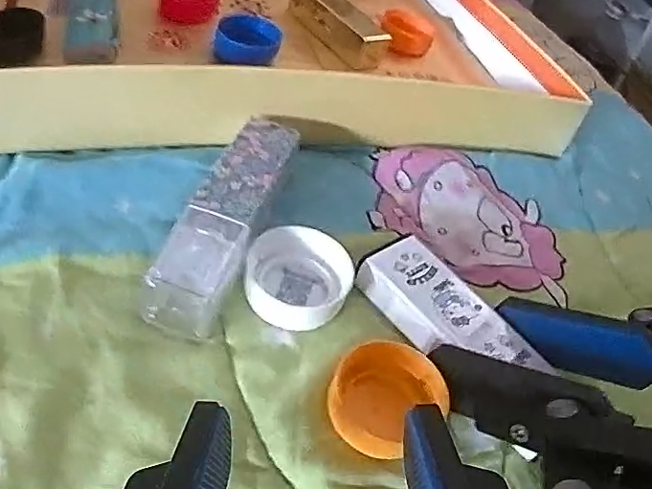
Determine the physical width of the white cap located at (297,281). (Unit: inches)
1.2 in
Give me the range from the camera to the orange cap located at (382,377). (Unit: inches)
6.1 in
